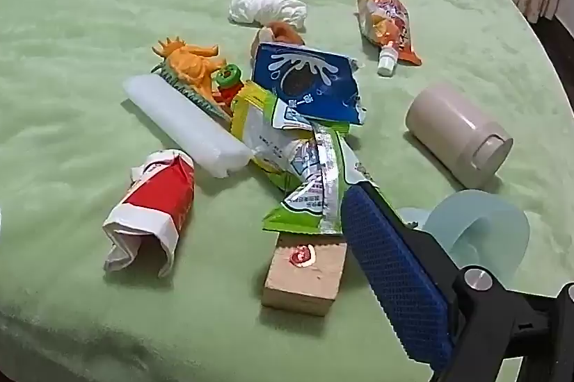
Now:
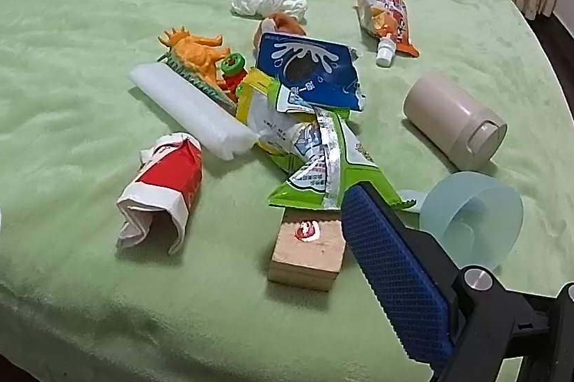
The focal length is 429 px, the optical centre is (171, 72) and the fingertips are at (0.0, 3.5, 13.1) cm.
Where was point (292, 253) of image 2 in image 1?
[286, 280]
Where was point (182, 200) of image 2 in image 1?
[172, 223]
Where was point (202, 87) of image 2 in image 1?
[197, 99]
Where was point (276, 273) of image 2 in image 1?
[270, 298]
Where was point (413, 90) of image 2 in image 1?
[416, 102]
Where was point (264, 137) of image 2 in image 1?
[260, 154]
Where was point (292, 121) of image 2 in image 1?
[289, 138]
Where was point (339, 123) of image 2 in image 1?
[337, 140]
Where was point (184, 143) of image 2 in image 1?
[175, 161]
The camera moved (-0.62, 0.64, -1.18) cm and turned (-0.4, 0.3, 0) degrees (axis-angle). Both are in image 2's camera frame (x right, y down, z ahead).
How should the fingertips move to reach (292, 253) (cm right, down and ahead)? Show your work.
Same point in image 1: (286, 280)
Lens distortion: too large to triangulate
Depth by eye ≈ 18.7 cm
Right of the camera ≈ 5.8 cm
Down from the camera ≈ 8.7 cm
Offset = (right, down, depth) - fingertips = (5.8, 8.7, 18.7) - (0.0, 3.5, 13.1) = (5.8, 5.2, 5.6) cm
Between the fingers? no
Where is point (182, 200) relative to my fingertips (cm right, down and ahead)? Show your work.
Same point in image 1: (172, 223)
Lens distortion: too large to triangulate
Depth by eye ≈ 21.6 cm
Right of the camera ≈ 0.6 cm
Down from the camera ≈ 6.6 cm
Offset = (right, down, depth) - fingertips = (0.6, 6.6, 21.6) - (0.0, 3.5, 13.1) = (0.6, 3.1, 8.5) cm
Between the fingers? no
